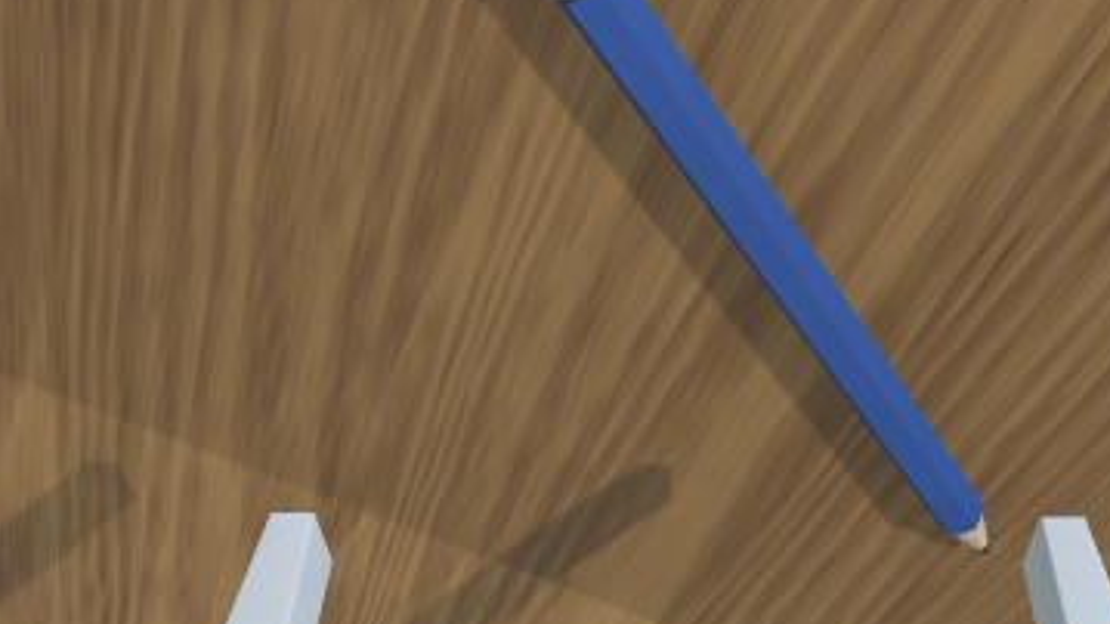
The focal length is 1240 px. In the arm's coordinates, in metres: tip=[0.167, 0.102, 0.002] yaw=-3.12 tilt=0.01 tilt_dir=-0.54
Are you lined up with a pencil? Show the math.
Pencil: at (718, 168)
Going straight down, the gripper lands at: (681, 273)
Error right in the image: about 0.005 m
Error up in the image: about 0.025 m
Image right, in the arm's axes = (cos(yaw), sin(yaw)) = (cos(-3.12), sin(-3.12)) = (-1.000, -0.022)
Image up, in the arm's axes = (-sin(yaw), cos(yaw)) = (0.022, -1.000)
Move = error right * image right + error up * image up = 0.005 * (-1.000, -0.022) + 0.025 * (0.022, -1.000) = (-0.004, -0.025) m
Goal = tip + move = (0.167, 0.102) + (-0.004, -0.025) = (0.163, 0.077) m
Distance to move = sqrt((-0.004)^2 + (-0.025)^2) = 0.025 m
Lined up (within 0.02 m)? 0.025 >= 0.02, so no
